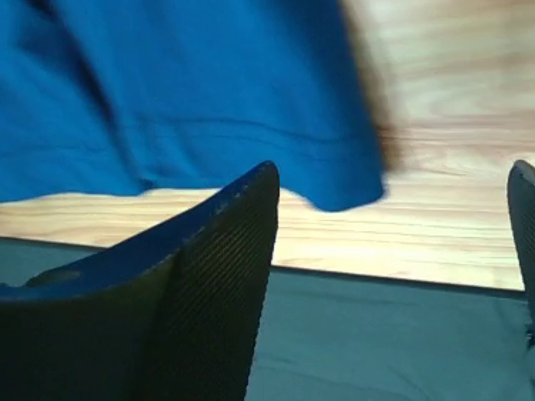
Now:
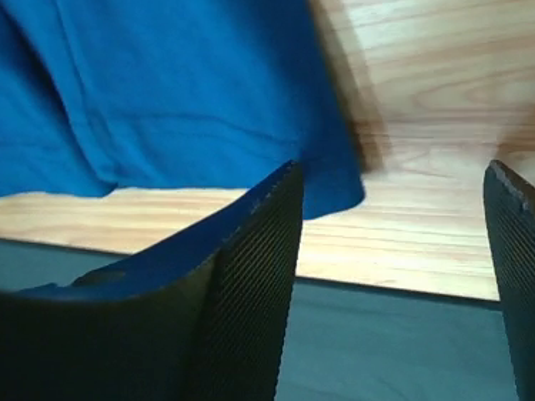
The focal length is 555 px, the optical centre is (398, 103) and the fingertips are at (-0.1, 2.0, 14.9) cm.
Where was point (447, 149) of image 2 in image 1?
[460, 150]
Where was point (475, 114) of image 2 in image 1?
[486, 120]
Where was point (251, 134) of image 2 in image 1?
[291, 136]
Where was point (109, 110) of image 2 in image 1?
[154, 115]
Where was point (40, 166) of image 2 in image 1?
[80, 167]
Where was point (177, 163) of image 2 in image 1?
[215, 163]
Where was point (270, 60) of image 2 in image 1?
[309, 69]
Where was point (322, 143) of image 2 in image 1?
[351, 144]
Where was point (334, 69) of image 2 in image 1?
[364, 80]
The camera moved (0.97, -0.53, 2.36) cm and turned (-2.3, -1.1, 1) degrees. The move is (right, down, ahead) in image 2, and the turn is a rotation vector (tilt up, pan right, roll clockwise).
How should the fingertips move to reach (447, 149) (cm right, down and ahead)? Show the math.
In image 1: (460, 150)
Lens distortion: small
Corrected for the turn = (460, 150) rotated by (2.3, 1.1, -1) degrees = (471, 127)
Parallax in x = 471 - 447 = 24 px
Pixels from centre = 471 - 398 = 73 px
Depth = (focal length * move right - pixels from centre * move ahead) / parallax = (555 * 0.97 - 73 * 2.36) / 24 = (538.35 - 172.28) / 24 = 366.07 / 24 = 15.3 cm
Right of the camera = (x - centre x) * depth / focal length = (447 - 398) * 15.3 / 555 = 1.4 cm
Down from the camera = (y - centre y) * depth / focal length = (149 - 103) * 15.3 / 555 = 1.3 cm
From the fingertips = (right, down, depth) - fingertips = (1.4, 1.3, 15.3) - (-0.1, 2.0, 14.9) = (1.5, -0.7, 0.4) cm
Between the fingers? maybe
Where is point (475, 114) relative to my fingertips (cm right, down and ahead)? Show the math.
In image 1: (486, 120)
Lens distortion: small
Corrected for the turn = (486, 120) rotated by (2.3, 1.1, -1) degrees = (497, 96)
Parallax in x = 497 - 475 = 22 px
Pixels from centre = 497 - 398 = 99 px
Depth = (focal length * move right - pixels from centre * move ahead) / parallax = (555 * 0.97 - 99 * 2.36) / 22 = (538.35 - 233.64) / 22 = 304.71 / 22 = 13.9 cm
Right of the camera = (x - centre x) * depth / focal length = (475 - 398) * 13.9 / 555 = 1.9 cm
Down from the camera = (y - centre y) * depth / focal length = (114 - 103) * 13.9 / 555 = 0.3 cm
From the fingertips = (right, down, depth) - fingertips = (1.9, 0.3, 13.9) - (-0.1, 2.0, 14.9) = (2.0, -1.7, -1.0) cm
Between the fingers? no
